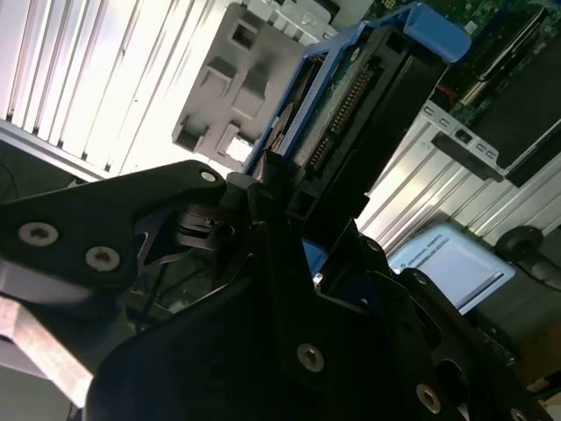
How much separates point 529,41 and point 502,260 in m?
0.38

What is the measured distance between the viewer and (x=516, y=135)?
0.41m

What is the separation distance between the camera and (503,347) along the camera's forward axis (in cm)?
190.1

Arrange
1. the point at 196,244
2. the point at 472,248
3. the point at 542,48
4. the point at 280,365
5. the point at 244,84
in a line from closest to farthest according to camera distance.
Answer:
1. the point at 280,365
2. the point at 196,244
3. the point at 244,84
4. the point at 542,48
5. the point at 472,248

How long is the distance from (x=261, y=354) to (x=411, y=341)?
0.127 ft

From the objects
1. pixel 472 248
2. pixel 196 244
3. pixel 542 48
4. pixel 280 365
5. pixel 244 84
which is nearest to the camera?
pixel 280 365

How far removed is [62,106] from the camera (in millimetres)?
527

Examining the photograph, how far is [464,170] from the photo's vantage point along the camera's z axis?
0.58 m

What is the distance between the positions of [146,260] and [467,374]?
95mm

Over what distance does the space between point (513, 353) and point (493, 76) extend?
80.08 inches

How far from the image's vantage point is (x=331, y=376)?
0.07 metres

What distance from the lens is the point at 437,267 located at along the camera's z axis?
64.3 centimetres

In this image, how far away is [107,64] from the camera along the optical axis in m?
0.49

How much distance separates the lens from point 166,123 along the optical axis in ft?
1.77

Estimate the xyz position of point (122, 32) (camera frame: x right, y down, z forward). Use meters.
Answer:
(-0.216, -0.241, 0.473)

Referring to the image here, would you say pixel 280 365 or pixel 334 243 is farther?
pixel 334 243

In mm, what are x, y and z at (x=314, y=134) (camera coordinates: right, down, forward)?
(13, -28, 133)

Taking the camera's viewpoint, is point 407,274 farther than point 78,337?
Yes

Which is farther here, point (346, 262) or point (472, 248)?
point (472, 248)

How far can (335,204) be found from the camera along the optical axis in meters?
0.12

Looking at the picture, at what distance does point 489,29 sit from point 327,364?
1.702ft

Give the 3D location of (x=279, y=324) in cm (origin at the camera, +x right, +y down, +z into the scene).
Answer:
(0.0, 2.4, 7.1)
